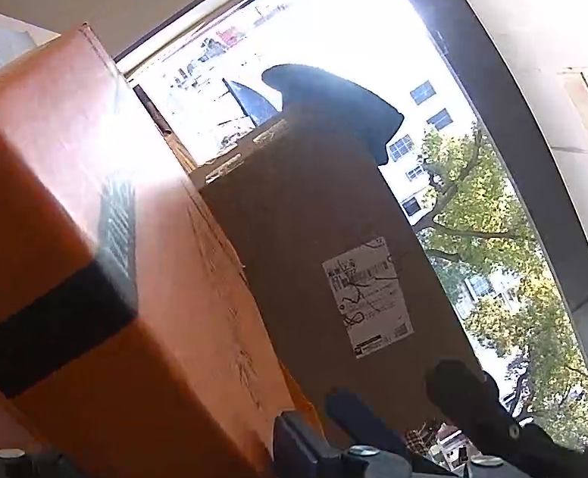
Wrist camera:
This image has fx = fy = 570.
<question>how far apart the tall cardboard carton at (317,239) and the spot at (545,154)
(in metres)</question>
<answer>3.61 meters</answer>
<question>Tell me whether the spot at (545,154) is closer to the camera than the tall cardboard carton at (317,239). (yes/no)</question>
<answer>No</answer>
<question>What's the range from the camera to the spot at (548,248) (metres)?</question>
<answer>3.90 meters</answer>
<question>The spot at (269,45) is how far from the spot at (493,175) (metres)?</question>
<answer>1.73 meters</answer>
<question>Which one is deeper in the image, the spot at (555,141) or the spot at (153,55)?</question>
<answer>The spot at (555,141)</answer>
<question>Out of the spot at (269,45) and the spot at (364,157), which is closer in?</question>
<answer>The spot at (364,157)</answer>
<question>So how far away from us is the spot at (493,175) in this picture (metres)?</question>
<answer>3.81 meters</answer>
